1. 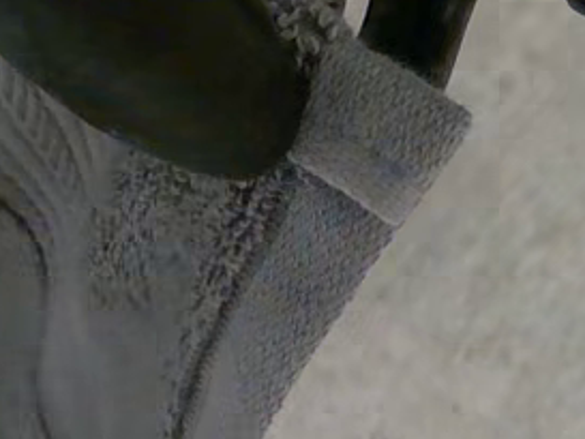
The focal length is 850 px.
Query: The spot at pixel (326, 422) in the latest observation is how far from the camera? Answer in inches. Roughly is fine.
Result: The camera is 26 inches from the spot at pixel (326, 422) in the latest observation.
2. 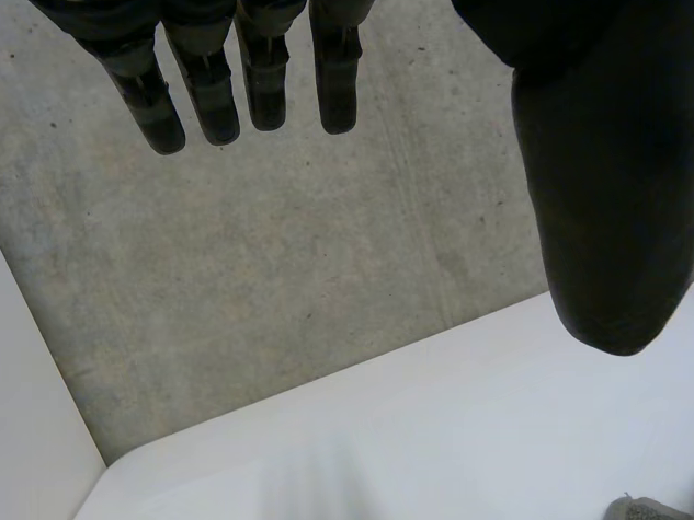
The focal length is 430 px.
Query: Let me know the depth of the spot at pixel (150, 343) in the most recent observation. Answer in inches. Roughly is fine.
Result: About 25 inches.
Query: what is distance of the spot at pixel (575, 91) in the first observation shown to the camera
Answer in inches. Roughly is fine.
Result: 24 inches, roughly.
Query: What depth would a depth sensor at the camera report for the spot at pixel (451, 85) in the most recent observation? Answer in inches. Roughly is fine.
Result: 26 inches or so.
